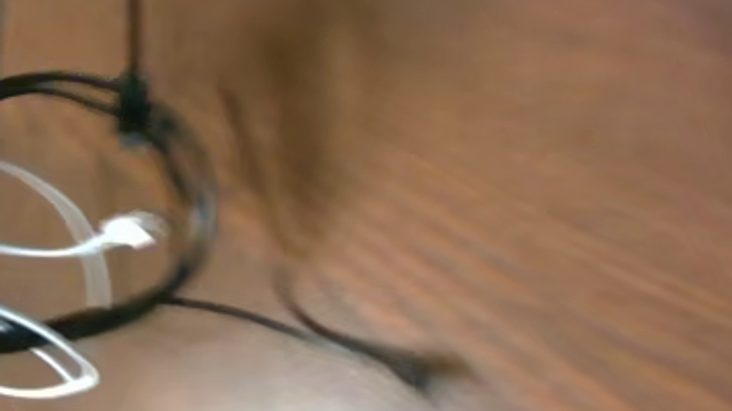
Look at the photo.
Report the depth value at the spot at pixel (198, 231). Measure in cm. 38.6 centimeters.
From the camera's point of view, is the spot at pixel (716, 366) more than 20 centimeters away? Yes.
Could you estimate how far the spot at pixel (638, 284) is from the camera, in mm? 319 millimeters.
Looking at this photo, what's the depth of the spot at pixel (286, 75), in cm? 38.9 centimeters.
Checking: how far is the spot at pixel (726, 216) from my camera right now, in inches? 12.4 inches.
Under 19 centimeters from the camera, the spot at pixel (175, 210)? No.
